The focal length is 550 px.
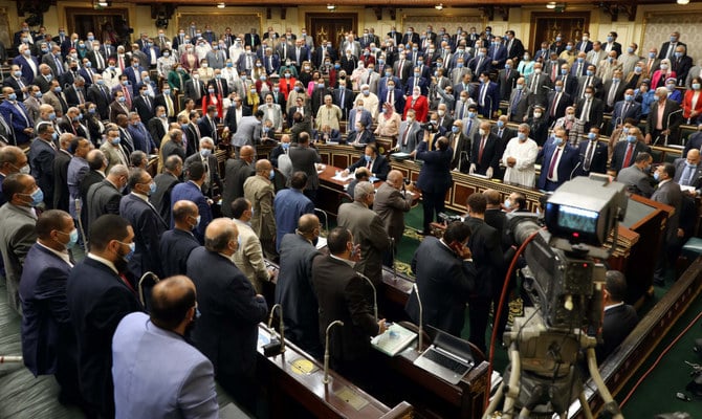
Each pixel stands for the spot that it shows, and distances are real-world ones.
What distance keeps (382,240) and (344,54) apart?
11.7 m

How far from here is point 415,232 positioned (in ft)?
26.8

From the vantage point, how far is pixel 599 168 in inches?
322

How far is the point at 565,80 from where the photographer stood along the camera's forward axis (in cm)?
1123

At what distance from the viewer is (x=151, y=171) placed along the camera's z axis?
28.6ft

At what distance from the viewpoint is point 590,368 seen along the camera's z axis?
6.85 feet

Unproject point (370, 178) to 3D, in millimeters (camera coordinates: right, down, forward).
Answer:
(272, -434, 7688)

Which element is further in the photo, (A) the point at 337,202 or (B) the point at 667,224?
(A) the point at 337,202

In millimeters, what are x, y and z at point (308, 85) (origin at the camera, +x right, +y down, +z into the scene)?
(-1017, -2976, 13109)

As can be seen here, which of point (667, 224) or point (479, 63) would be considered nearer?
point (667, 224)

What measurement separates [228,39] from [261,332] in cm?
1385

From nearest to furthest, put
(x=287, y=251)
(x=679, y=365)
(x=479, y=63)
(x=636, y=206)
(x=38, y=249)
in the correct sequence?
(x=38, y=249) < (x=287, y=251) < (x=679, y=365) < (x=636, y=206) < (x=479, y=63)

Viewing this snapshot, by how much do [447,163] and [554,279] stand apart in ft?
18.2

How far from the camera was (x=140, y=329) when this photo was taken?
232 cm

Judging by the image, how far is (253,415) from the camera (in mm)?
3764

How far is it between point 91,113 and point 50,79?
6.94 feet

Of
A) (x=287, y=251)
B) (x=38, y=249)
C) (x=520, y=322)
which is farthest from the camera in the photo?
(x=287, y=251)

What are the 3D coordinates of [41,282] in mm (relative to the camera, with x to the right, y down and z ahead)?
(-1828, 430, 3229)

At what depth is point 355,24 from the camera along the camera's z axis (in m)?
19.5

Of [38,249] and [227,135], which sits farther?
[227,135]

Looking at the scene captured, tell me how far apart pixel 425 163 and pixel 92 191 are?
165 inches

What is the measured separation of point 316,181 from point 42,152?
3.56 meters

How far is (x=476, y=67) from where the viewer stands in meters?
13.7
